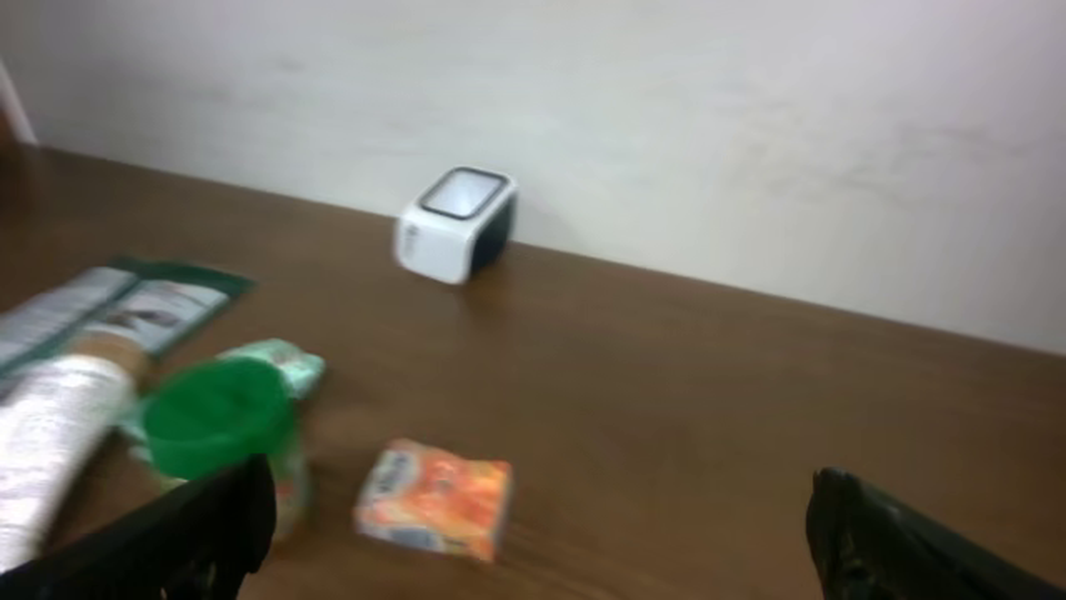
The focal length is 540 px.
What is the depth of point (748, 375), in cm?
45.9
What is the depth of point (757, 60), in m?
0.508
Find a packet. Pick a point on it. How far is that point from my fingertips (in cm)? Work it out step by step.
Where the fingertips would meet: at (527, 496), depth ≈ 9.5 cm
Packet: at (430, 507), depth ≈ 28.8 cm
Forward = object depth - fingertip depth = 28.8 - 9.5 = 19.3 cm
Right of the fingertips ≈ -5.2 cm
Down from the fingertips ≈ 7.7 cm
Straight-line distance = √(forward² + right² + down²) = √(19.3² + (-5.2)² + 7.7²) = 21.4 cm
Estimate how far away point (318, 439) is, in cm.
35.9
